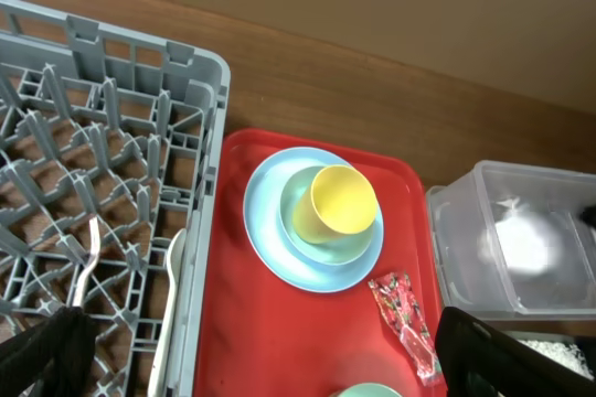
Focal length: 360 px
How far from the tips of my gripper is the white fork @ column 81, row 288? I'd put it at 299 mm.
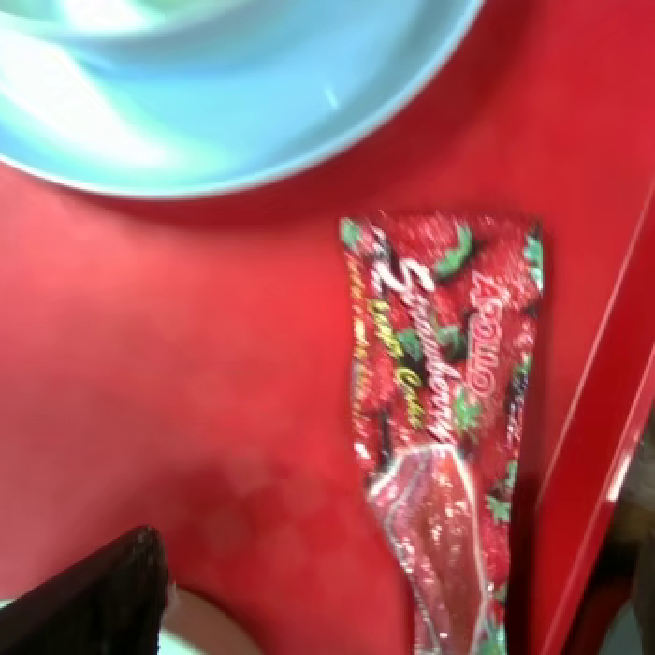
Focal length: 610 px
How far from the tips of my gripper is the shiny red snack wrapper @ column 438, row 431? I'd put it at 79 mm.
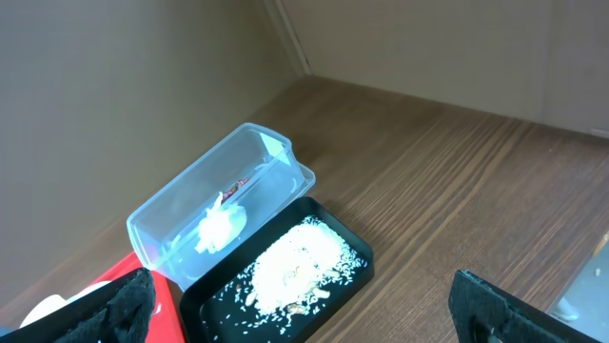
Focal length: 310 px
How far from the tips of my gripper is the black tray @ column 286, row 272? I'd put it at 399 mm.
